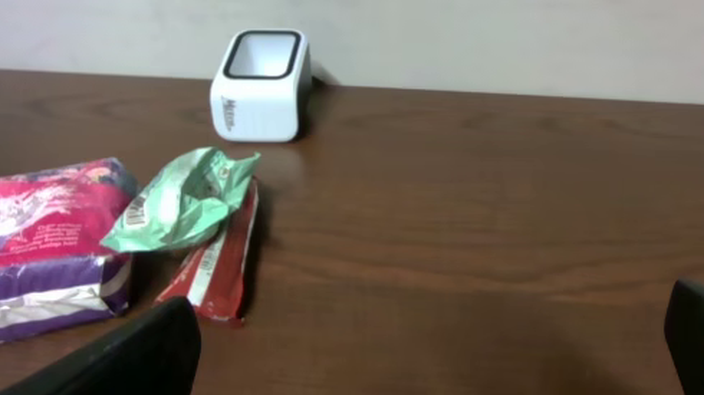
The jaws are nearer to one of the red wrapper @ [206, 283] and the white desktop scanner, namely the red wrapper.
